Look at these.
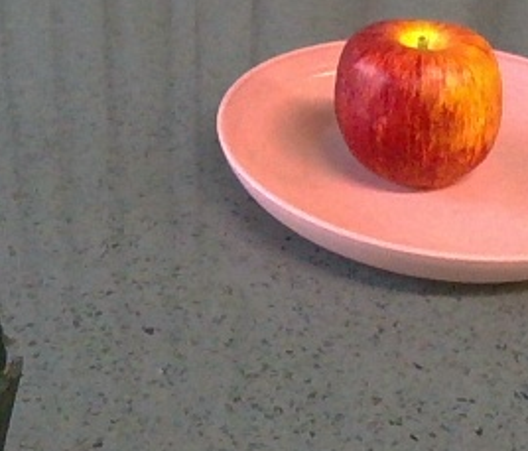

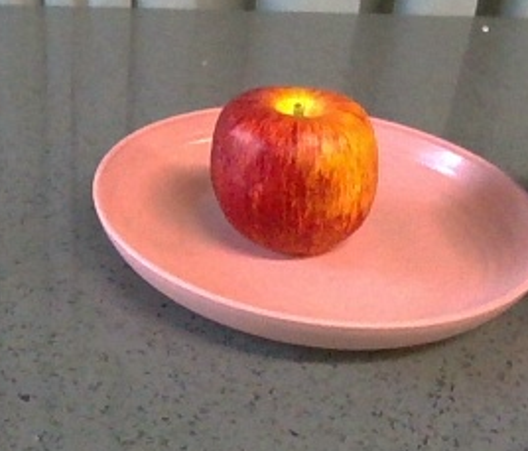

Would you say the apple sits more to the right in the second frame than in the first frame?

No

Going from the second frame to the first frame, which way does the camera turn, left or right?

Left

